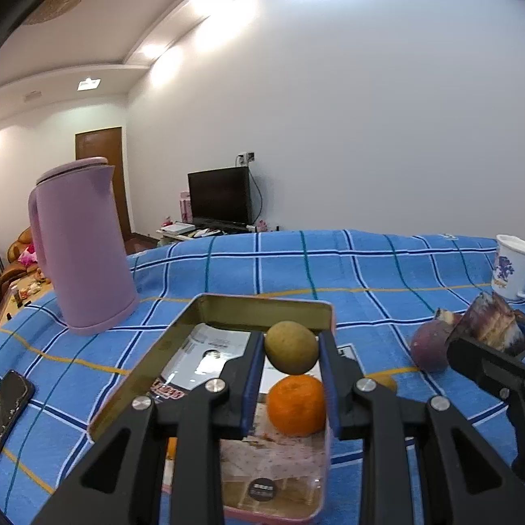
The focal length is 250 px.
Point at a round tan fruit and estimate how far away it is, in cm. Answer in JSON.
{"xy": [290, 345], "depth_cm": 10.7}
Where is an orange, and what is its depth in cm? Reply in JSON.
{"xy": [297, 400], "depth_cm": 14.8}
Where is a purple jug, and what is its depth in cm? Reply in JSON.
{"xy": [106, 285], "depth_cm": 26.1}
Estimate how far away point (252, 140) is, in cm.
164.4
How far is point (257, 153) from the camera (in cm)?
167.0
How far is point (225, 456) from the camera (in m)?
0.135
